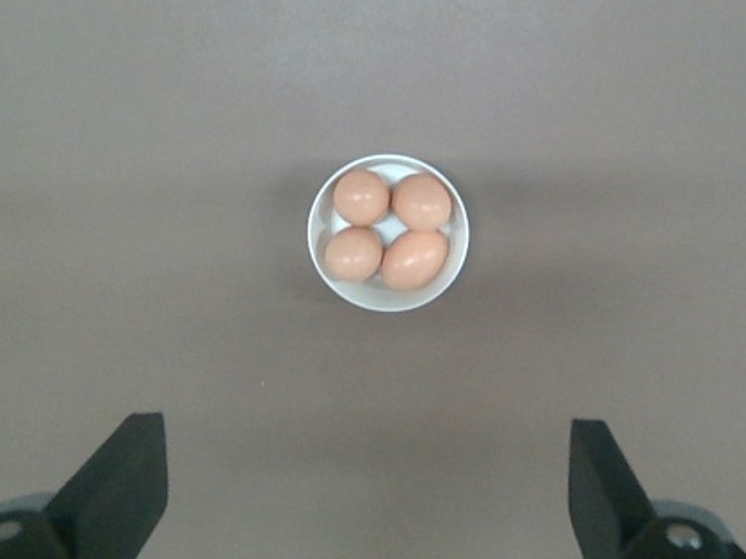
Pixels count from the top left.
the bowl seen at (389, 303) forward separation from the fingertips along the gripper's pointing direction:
352 mm
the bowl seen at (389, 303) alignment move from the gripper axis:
left: 9 mm, down: 72 mm
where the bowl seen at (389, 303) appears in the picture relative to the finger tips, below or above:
above
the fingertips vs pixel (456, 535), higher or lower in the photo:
higher
